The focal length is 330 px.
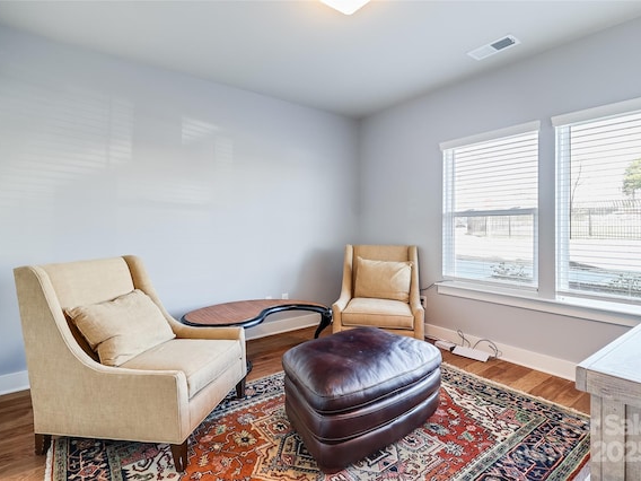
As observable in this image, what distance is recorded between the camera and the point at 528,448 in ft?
5.66

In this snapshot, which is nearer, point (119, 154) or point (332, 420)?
point (332, 420)

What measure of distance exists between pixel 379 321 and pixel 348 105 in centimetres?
248

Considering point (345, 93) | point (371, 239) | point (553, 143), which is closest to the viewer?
point (553, 143)

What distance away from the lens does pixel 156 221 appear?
2.91m

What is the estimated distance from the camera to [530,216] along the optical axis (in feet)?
9.35

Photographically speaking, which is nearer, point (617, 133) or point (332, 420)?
point (332, 420)

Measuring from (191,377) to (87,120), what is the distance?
2254 mm

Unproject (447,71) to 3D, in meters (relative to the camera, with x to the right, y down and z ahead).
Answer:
(1.15, -1.53, 3.02)

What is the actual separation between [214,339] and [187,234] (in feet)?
4.27

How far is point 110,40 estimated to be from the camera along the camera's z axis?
2.49 meters

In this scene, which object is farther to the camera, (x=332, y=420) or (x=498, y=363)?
(x=498, y=363)

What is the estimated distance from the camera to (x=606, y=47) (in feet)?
7.84

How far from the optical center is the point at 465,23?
2.30m

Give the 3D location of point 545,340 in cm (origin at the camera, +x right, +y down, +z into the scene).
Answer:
(181, 81, 270)

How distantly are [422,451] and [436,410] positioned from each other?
1.16 feet

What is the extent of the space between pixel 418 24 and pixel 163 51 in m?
1.98

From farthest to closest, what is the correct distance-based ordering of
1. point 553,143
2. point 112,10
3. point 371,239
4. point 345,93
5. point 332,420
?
point 371,239 > point 345,93 > point 553,143 > point 112,10 > point 332,420

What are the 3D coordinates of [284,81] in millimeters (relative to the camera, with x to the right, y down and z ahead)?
(-348, -1544, 3231)

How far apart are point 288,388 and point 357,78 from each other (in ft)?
9.06

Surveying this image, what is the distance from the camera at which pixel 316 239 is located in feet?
13.2

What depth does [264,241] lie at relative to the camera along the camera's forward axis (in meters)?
3.59

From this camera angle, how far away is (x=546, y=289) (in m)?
2.72
